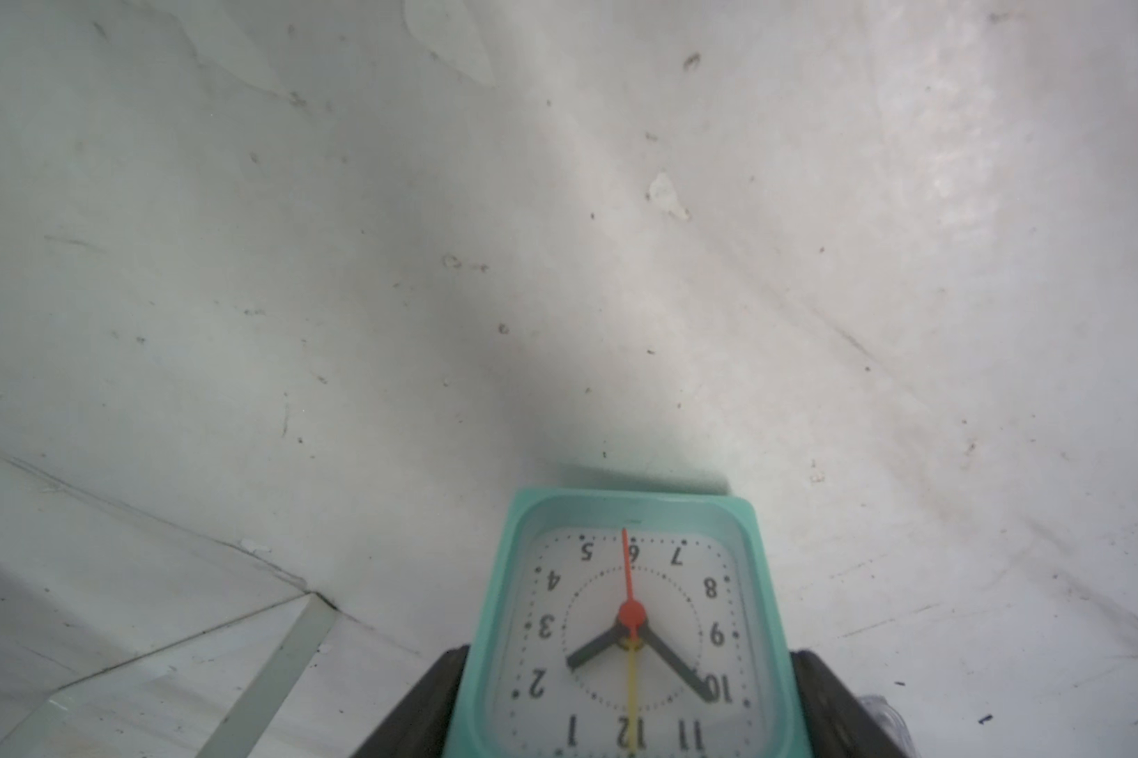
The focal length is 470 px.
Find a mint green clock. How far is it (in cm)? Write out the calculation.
Location: (629, 718)
Opposite edges: (466, 662), (789, 662)
Size in the image = 789 − 466 = 323 px
Physical size ≈ 5.8 cm
Distance from the camera = focal length × physical size / size in the image = 470 × 5.8 / 323 = 8.4 cm
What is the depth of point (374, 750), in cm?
6.8
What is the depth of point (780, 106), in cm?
8.2
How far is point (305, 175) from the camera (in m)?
0.096
